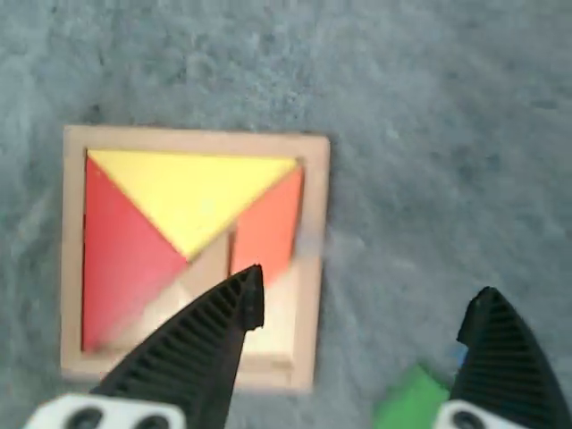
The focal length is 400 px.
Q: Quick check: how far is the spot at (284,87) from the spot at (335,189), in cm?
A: ~5.4 cm
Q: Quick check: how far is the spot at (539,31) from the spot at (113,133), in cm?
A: ~20.2 cm
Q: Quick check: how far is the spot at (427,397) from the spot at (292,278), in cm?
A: ~8.5 cm
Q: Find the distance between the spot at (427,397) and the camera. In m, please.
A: ~0.191 m
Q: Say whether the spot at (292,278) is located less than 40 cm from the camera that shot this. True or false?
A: true
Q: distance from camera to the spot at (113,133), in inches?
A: ~7.4 in
